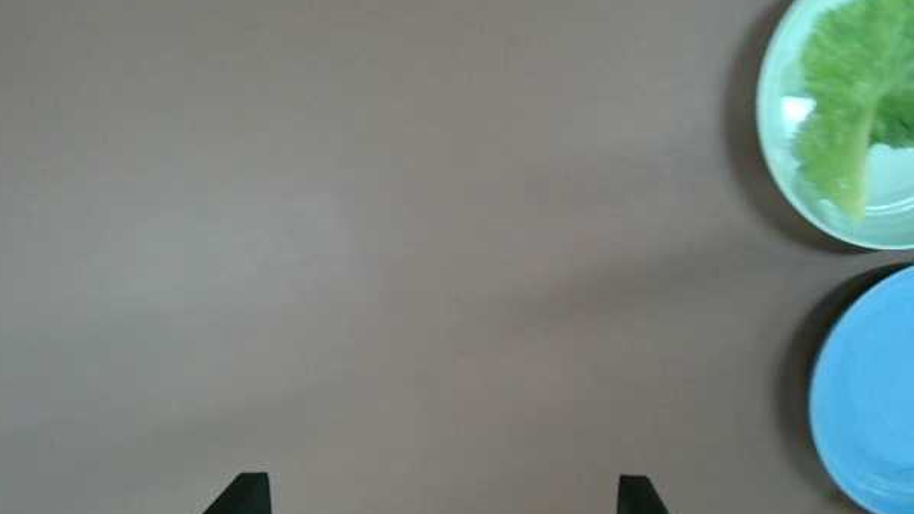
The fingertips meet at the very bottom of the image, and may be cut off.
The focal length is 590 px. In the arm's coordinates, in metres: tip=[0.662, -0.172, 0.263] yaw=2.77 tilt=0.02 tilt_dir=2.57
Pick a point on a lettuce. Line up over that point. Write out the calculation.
Lettuce: pixel (882, 53)
Going straight down, the gripper lands at: (460, 337)
Offset right in the picture: about 0.287 m
Offset up in the picture: about 0.191 m
Picture right, in the arm's axes = (cos(yaw), sin(yaw)) = (cos(2.77), sin(2.77)) = (-0.932, 0.363)
Picture up, in the arm's axes = (-sin(yaw), cos(yaw)) = (-0.363, -0.932)
Move = offset right * picture right + offset up * picture up = 0.287 * (-0.932, 0.363) + 0.191 * (-0.363, -0.932) = (-0.337, -0.074) m
New position = tip + move = (0.662, -0.172) + (-0.337, -0.074) = (0.325, -0.246) m
Length of the move = sqrt((-0.337)^2 + (-0.074)^2) = 0.345 m
Lined up before moving (within 0.02 m)? 0.345 >= 0.02, so no
